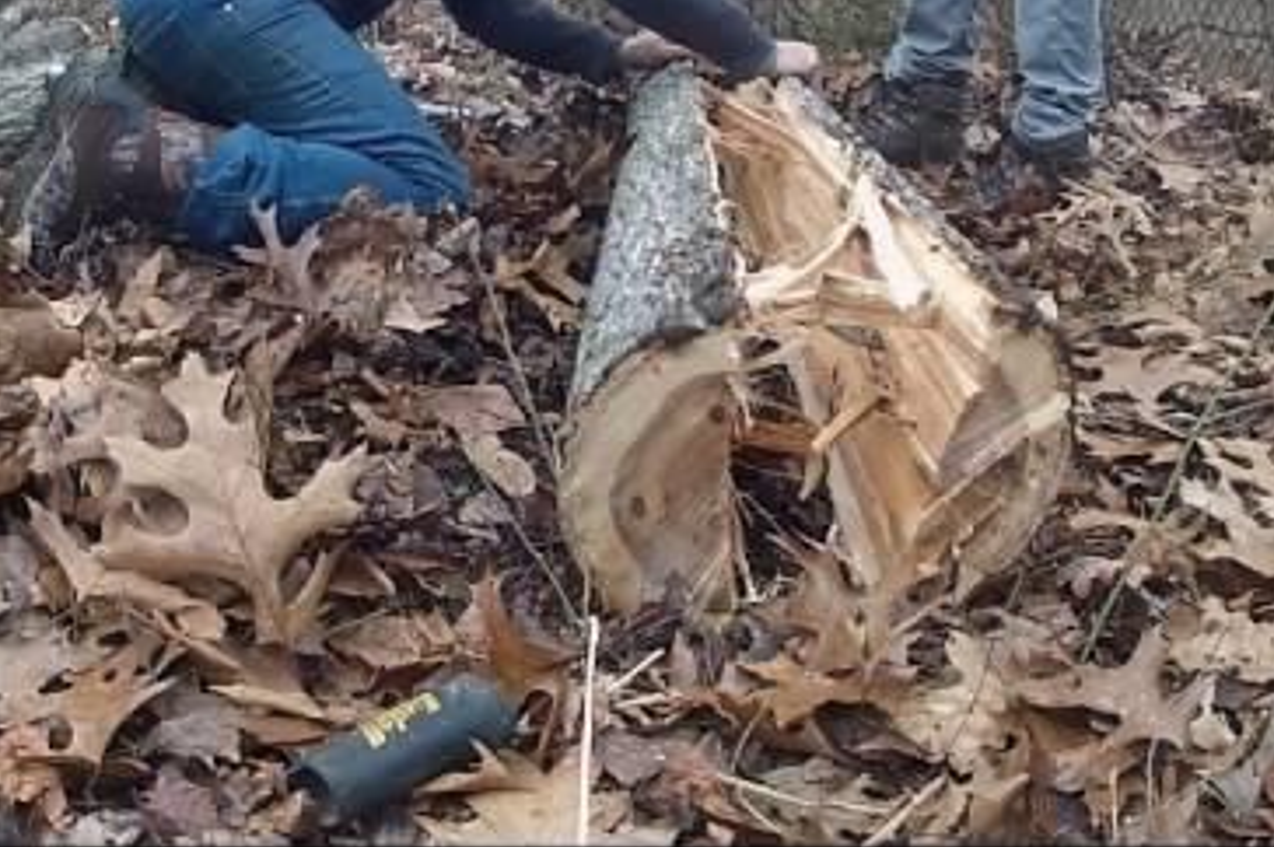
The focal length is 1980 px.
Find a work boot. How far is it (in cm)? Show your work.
Pixel: (103, 162)
Opposite edges: (8, 215), (194, 120)
Span in pixels = √((194 - 8)² + (215 - 120)²) = 209 px
Physical span ≈ 26.9 cm
Depth = focal length · physical span / span in pixels = 1980 · 26.9 / 209 = 254.8 cm
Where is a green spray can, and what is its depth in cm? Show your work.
Pixel: (404, 747)
Opposite edges: (292, 785), (509, 701)
Span in pixels = √((509 - 292)² + (785 - 701)²) = 233 px
Physical span ≈ 21.4 cm
Depth = focal length · physical span / span in pixels = 1980 · 21.4 / 233 = 181.9 cm
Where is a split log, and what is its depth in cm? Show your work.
Pixel: (820, 320)
Opposite edges: (617, 180), (1009, 558)
Span in pixels = √((1009 - 617)² + (558 - 180)²) = 545 px
Physical span ≈ 55.7 cm
Depth = focal length · physical span / span in pixels = 1980 · 55.7 / 545 = 202.4 cm
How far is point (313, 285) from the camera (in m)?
2.237
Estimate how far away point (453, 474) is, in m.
2.139
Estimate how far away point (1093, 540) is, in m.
2.072
